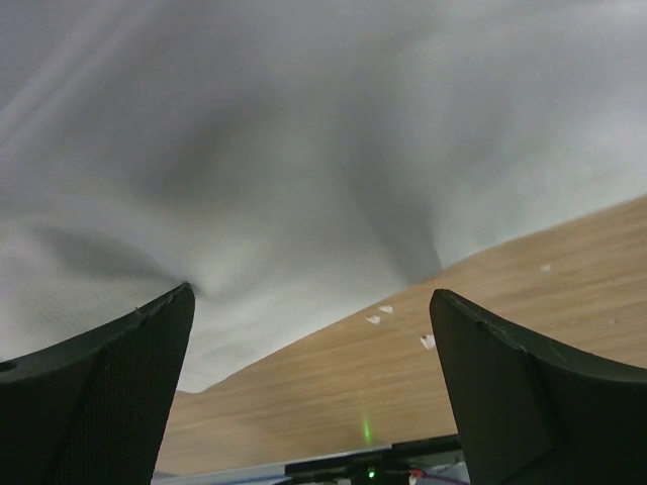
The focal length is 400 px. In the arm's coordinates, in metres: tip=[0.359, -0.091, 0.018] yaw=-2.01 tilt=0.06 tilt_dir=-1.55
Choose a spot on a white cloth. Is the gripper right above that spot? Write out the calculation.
White cloth: pixel (293, 157)
Going straight down, the gripper lands at: (314, 279)
Error right in the image ≈ -0.006 m
Error up in the image ≈ 0.059 m
Image right, in the arm's axes = (cos(yaw), sin(yaw)) = (cos(-2.01), sin(-2.01)) = (-0.425, -0.905)
Image up, in the arm's axes = (-sin(yaw), cos(yaw)) = (0.905, -0.425)
Move = error right · image right + error up · image up = -0.006 · (-0.425, -0.905) + 0.059 · (0.905, -0.425) = (0.056, -0.020) m
Target = tip + move = (0.359, -0.091) + (0.056, -0.020) = (0.415, -0.111) m
Length of the move = √(0.056² + (-0.020)²) = 0.059 m
Lined up (within 0.02 m)? 0.059 ≥ 0.02, so no
